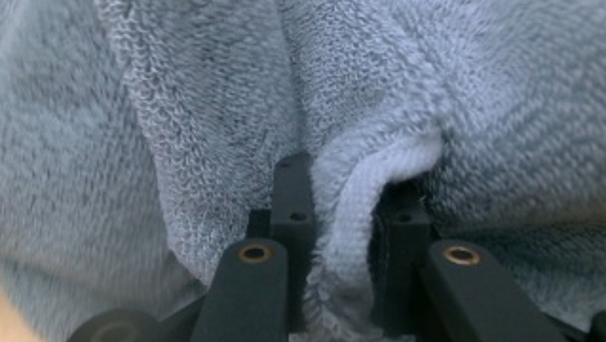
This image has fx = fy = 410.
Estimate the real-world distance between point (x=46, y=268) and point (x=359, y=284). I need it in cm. About 10.4 centimeters
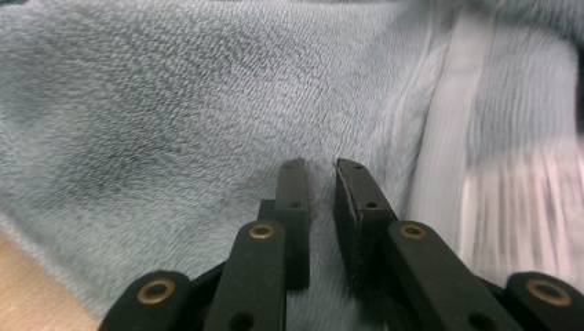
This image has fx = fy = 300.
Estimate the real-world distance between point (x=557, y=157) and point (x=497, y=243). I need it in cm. About 5.5 centimeters
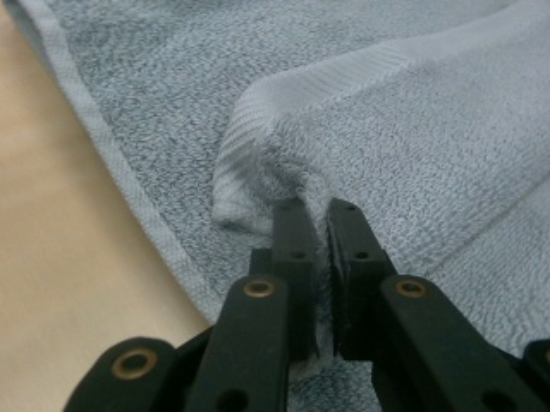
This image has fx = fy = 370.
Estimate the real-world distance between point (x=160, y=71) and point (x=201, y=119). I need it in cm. About 2.6 centimeters
